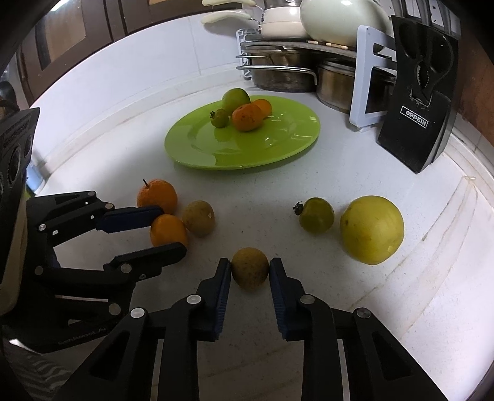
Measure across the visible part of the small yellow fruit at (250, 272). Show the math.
True span ≈ 2.8 cm
Endpoints: (250, 247), (250, 290)
Apparent span = 290 − 247 = 43 px
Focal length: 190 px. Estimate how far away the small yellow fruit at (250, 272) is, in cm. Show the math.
Depth = focal length × true span ÷ apparent span = 190 × 2.8 ÷ 43 = 12.4 cm
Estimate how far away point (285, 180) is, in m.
0.192
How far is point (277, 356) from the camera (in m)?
0.098
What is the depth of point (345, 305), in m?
0.112
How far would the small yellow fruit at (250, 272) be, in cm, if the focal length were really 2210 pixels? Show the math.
Depth = focal length × true span ÷ apparent span = 2210 × 2.8 ÷ 43 = 143.9 cm
